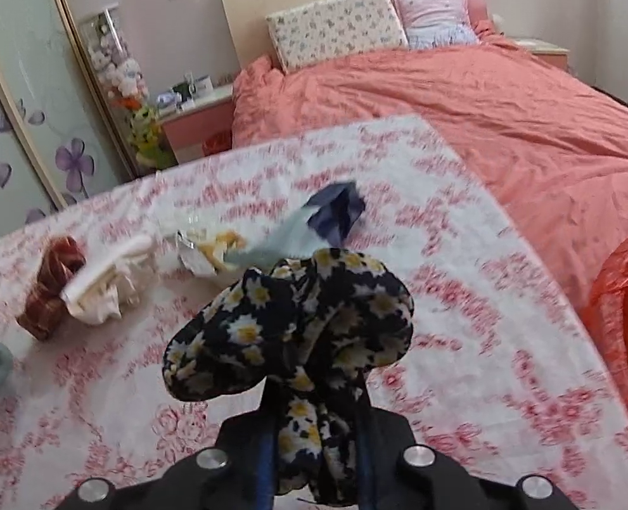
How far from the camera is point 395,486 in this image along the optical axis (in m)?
0.067

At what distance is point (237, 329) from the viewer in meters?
0.093

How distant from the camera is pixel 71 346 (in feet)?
0.825

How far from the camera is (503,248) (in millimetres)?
240

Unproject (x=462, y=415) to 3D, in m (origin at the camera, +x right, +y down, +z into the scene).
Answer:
(0.070, 0.074, 0.162)

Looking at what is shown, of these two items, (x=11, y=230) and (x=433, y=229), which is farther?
(x=11, y=230)

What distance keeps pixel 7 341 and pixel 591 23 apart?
3.462 meters

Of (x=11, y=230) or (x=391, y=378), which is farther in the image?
(x=11, y=230)

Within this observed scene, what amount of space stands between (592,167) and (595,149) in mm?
140

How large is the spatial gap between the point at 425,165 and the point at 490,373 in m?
0.219

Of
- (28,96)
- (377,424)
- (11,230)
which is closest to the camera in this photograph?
(377,424)

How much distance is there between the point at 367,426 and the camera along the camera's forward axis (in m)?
0.086

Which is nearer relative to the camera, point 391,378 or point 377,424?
point 377,424

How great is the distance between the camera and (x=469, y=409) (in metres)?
0.163

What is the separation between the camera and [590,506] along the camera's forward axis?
10.9cm

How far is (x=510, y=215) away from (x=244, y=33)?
1.821 metres

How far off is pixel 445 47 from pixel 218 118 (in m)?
1.229

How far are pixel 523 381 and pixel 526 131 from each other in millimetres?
998

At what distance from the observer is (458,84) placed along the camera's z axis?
1316mm

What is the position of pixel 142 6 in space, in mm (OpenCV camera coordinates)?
(-961, -1446, 1736)

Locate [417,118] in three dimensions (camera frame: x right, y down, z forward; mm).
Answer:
(121, -162, 430)

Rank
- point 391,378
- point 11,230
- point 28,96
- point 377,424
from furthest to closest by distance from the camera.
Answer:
point 28,96, point 11,230, point 391,378, point 377,424

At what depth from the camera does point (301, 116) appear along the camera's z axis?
49.61 inches
